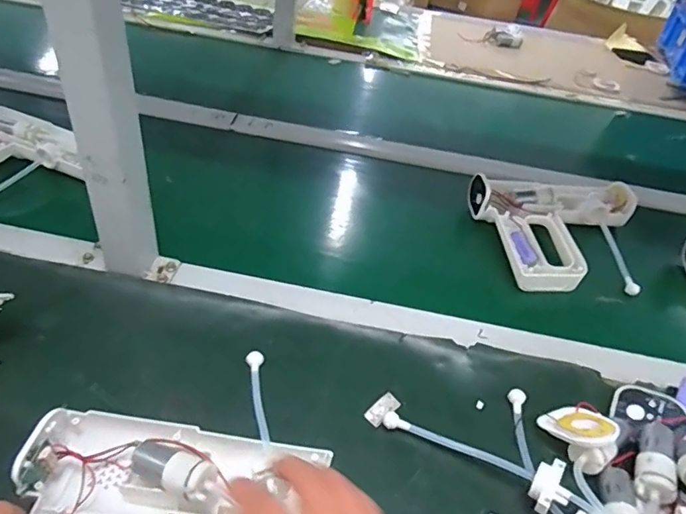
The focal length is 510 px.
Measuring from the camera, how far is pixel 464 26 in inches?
50.24

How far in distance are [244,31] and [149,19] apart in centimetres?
20.9

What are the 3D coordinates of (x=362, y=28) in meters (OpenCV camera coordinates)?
(0.046, -0.549, 1.244)

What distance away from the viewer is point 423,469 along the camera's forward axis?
42.3 cm

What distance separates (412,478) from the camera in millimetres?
416

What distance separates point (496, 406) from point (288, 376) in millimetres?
188

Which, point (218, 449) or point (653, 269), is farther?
point (653, 269)

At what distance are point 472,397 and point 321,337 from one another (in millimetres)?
148

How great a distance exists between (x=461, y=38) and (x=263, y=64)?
49.7 cm

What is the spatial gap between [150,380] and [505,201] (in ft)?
1.64

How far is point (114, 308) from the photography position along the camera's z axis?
1.580 feet

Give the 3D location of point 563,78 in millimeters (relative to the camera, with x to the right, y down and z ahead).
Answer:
(477, -388, 1158)

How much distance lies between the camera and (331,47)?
107.9 cm

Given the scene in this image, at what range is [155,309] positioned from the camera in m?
0.49

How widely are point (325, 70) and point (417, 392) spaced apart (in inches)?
29.06

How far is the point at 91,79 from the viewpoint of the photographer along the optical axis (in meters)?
0.38

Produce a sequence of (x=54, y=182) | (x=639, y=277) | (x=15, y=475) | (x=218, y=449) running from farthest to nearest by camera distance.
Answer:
(x=639, y=277) → (x=54, y=182) → (x=218, y=449) → (x=15, y=475)

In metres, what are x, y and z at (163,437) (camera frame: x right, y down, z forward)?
(-0.135, 0.135, 0.376)

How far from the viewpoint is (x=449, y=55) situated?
1.20m

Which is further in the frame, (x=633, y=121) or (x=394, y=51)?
(x=394, y=51)

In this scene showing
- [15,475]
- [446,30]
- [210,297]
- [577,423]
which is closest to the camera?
[15,475]

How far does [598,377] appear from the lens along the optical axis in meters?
0.51

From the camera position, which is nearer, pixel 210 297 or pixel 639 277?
pixel 210 297
